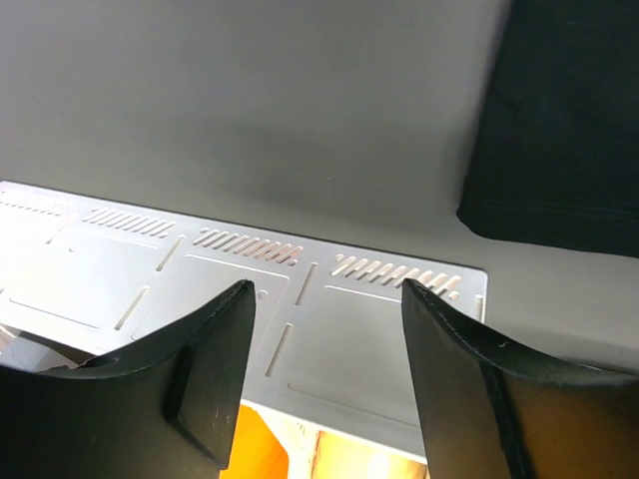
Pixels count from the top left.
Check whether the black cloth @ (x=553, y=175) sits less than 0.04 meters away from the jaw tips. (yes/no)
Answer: No.
